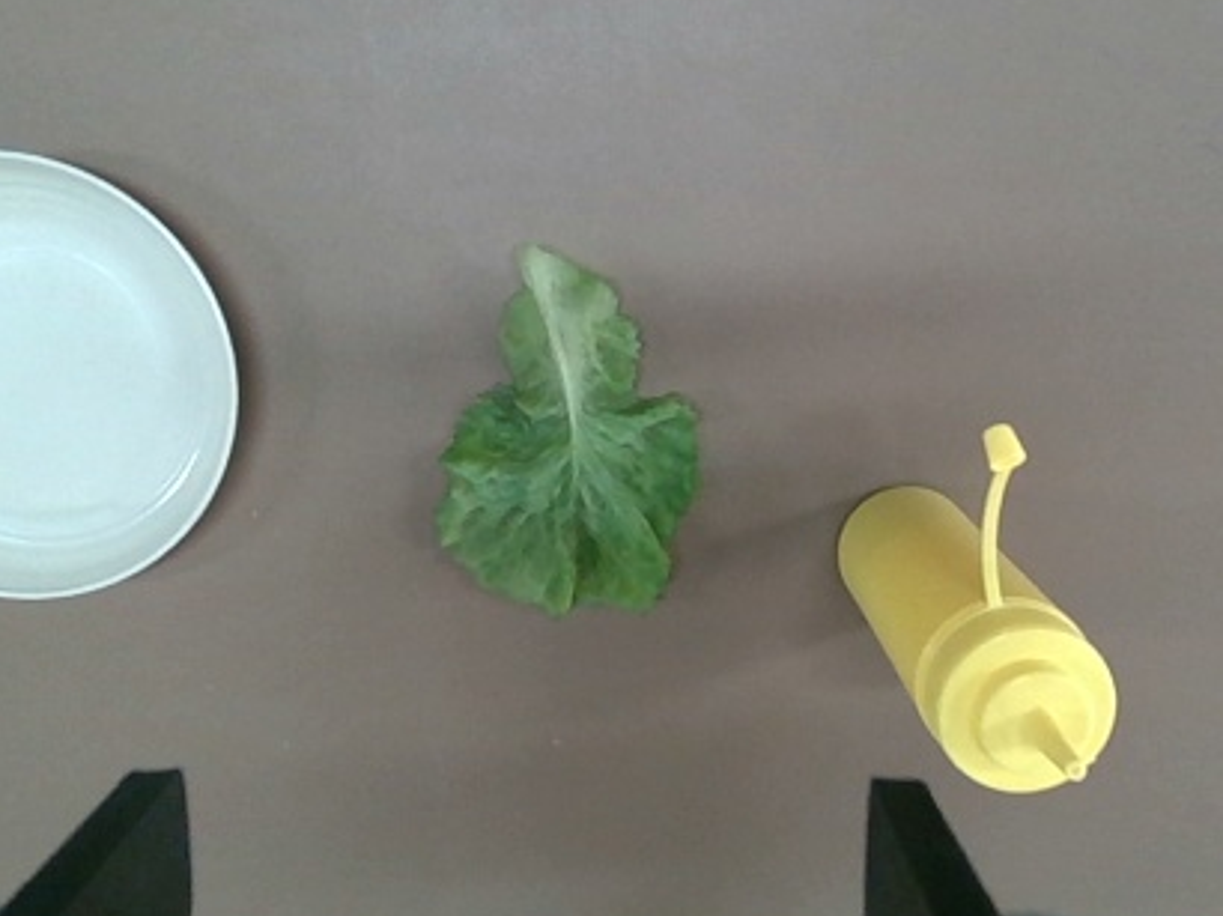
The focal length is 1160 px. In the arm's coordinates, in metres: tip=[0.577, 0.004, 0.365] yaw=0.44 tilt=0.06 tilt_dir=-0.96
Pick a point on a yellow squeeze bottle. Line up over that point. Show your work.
Yellow squeeze bottle: at (1009, 687)
Going straight down, the gripper lands at: (575, 385)
Offset right in the picture ≈ 0.144 m
Offset up in the picture ≈ -0.077 m
Picture right, in the arm's axes = (cos(yaw), sin(yaw)) = (cos(0.44), sin(0.44)) = (0.905, 0.426)
Picture up, in the arm's axes = (-sin(yaw), cos(yaw)) = (-0.426, 0.905)
Move = offset right × picture right + offset up × picture up = 0.144 × (0.905, 0.426) + (-0.077) × (-0.426, 0.905) = (0.163, -0.008) m
New position = tip + move = (0.577, 0.004) + (0.163, -0.008) = (0.740, -0.004) m
Distance to move = √(0.163² + (-0.008)²) = 0.163 m
Lined up before the move (within 0.02 m)? 0.163 ≥ 0.02, so no
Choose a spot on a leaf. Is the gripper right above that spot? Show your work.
Leaf: at (571, 469)
Going straight down, the gripper lands at: (575, 385)
Offset right in the picture ≈ -0.003 m
Offset up in the picture ≈ -0.039 m
Picture right, in the arm's axes = (cos(yaw), sin(yaw)) = (cos(0.44), sin(0.44)) = (0.905, 0.426)
Picture up, in the arm's axes = (-sin(yaw), cos(yaw)) = (-0.426, 0.905)
Move = offset right × picture right + offset up × picture up = -0.003 × (0.905, 0.426) + (-0.039) × (-0.426, 0.905) = (0.014, -0.037) m
New position = tip + move = (0.577, 0.004) + (0.014, -0.037) = (0.591, -0.033) m
Distance to move = √(0.014² + (-0.037)²) = 0.040 m
Lined up (within 0.02 m)? 0.040 ≥ 0.02, so no
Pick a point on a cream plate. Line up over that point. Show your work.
Cream plate: at (7, 368)
Going straight down, the gripper lands at: (575, 385)
Offset right in the picture ≈ -0.256 m
Offset up in the picture ≈ 0.009 m
Picture right, in the arm's axes = (cos(yaw), sin(yaw)) = (cos(0.44), sin(0.44)) = (0.905, 0.426)
Picture up, in the arm's axes = (-sin(yaw), cos(yaw)) = (-0.426, 0.905)
Move = offset right × picture right + offset up × picture up = -0.256 × (0.905, 0.426) + 0.009 × (-0.426, 0.905) = (-0.236, -0.101) m
New position = tip + move = (0.577, 0.004) + (-0.236, -0.101) = (0.341, -0.097) m
Distance to move = √((-0.236)² + (-0.101)²) = 0.257 m
Lined up before the move (within 0.02 m)? 0.257 ≥ 0.02, so no
